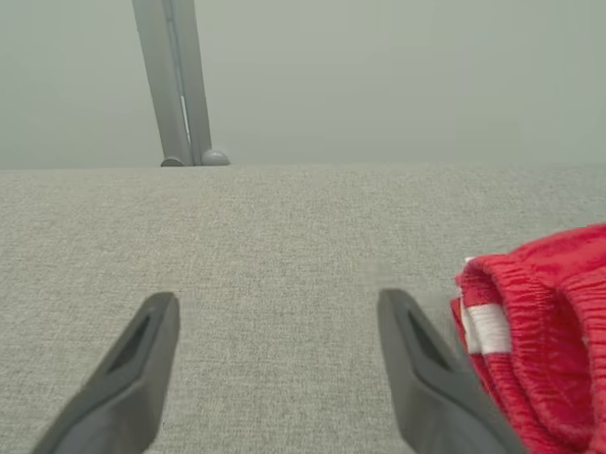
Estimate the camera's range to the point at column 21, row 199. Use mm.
362 millimeters.
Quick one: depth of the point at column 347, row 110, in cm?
69.9 centimeters.
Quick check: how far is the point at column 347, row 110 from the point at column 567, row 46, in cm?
27.5 centimeters.
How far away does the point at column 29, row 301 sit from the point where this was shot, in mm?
253 millimeters.
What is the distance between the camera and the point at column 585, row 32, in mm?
644 millimeters.
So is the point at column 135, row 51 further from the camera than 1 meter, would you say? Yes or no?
No.
